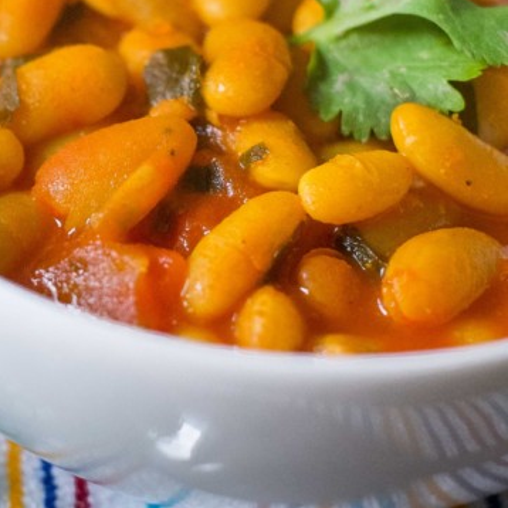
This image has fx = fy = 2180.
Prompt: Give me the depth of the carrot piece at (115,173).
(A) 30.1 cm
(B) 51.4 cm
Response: (A) 30.1 cm

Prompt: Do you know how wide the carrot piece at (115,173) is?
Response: 1.4 cm.

